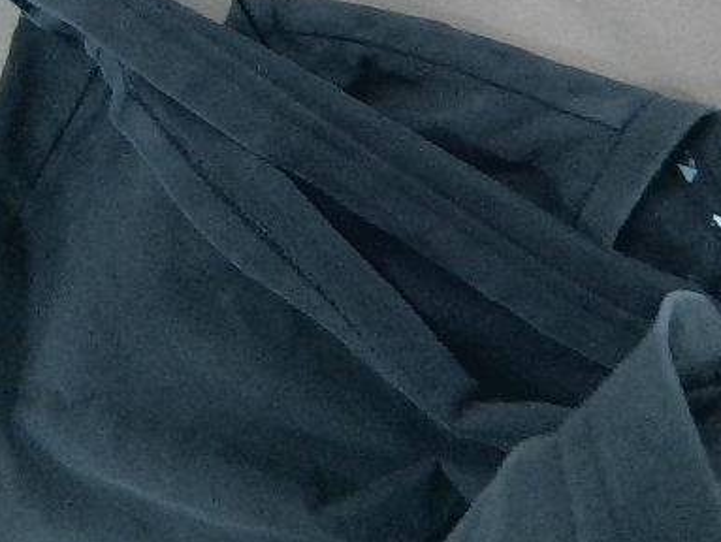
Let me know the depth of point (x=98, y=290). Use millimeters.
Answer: 324 mm
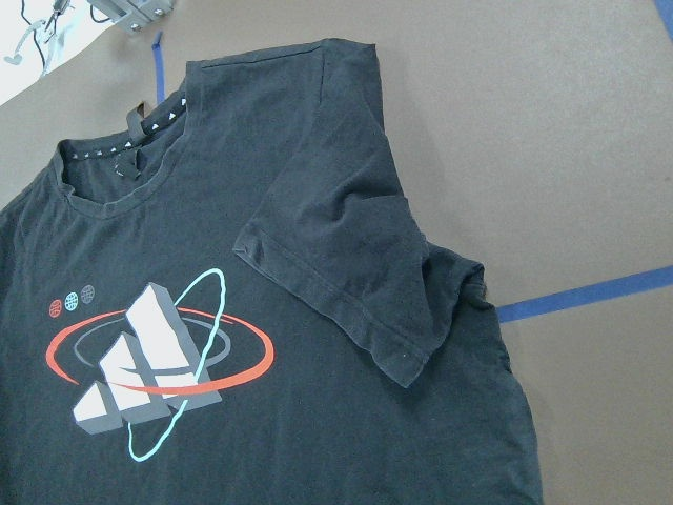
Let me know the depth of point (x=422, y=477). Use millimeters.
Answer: 287 mm
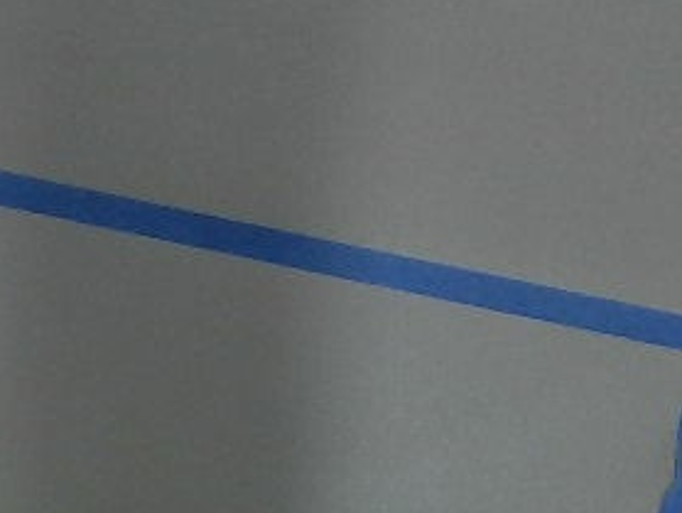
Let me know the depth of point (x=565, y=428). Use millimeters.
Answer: 329 mm
